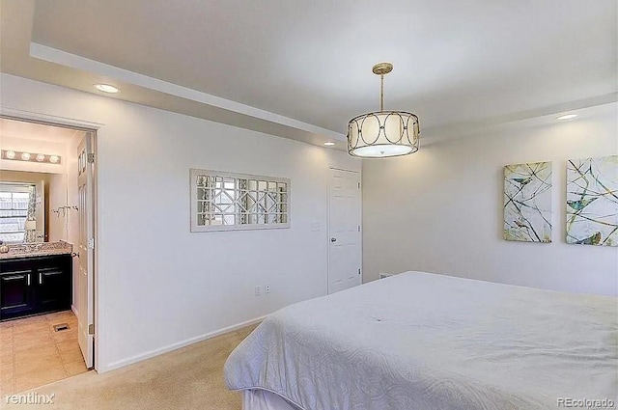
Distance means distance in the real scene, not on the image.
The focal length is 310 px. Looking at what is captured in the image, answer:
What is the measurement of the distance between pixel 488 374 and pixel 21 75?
3.26 m

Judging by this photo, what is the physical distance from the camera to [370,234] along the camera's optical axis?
5.07 metres

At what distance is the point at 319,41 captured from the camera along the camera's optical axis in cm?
198

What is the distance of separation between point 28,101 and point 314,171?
10.0 ft

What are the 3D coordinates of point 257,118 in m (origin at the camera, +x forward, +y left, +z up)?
(3.25, 0.54, 0.91)

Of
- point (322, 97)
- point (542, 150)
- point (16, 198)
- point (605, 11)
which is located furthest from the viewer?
point (16, 198)

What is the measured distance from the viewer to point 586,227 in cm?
319

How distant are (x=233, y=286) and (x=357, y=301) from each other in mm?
1850

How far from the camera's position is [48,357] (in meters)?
2.83

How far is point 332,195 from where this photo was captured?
4715 mm

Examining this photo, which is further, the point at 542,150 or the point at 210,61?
the point at 542,150

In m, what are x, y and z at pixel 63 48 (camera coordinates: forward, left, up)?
(2.04, 1.61, 1.02)

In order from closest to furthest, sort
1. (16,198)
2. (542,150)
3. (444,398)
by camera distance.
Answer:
1. (444,398)
2. (542,150)
3. (16,198)

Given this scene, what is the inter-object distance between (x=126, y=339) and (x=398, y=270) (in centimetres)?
355

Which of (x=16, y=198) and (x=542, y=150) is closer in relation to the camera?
(x=542, y=150)

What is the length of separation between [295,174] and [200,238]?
5.15ft

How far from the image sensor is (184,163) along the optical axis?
122 inches

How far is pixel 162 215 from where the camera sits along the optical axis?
9.63 feet

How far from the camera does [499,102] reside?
3.08 metres

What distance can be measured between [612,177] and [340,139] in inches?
113

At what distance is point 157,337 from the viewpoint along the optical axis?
2875 millimetres

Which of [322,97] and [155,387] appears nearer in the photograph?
[155,387]

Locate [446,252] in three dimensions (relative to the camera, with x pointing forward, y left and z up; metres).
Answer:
(4.21, -1.86, -0.64)
